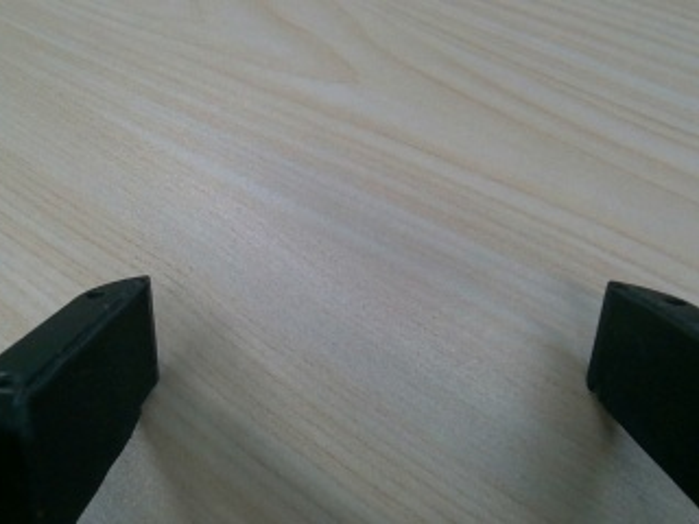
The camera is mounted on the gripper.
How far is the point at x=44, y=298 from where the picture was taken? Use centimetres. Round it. Approximately 10 cm
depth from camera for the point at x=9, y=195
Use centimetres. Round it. Approximately 12 cm
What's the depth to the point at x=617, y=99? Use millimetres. Approximately 142 mm
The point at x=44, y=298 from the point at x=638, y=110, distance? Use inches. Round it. Approximately 7 in
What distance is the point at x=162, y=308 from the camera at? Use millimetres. Approximately 105 mm
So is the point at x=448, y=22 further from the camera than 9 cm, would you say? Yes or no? Yes
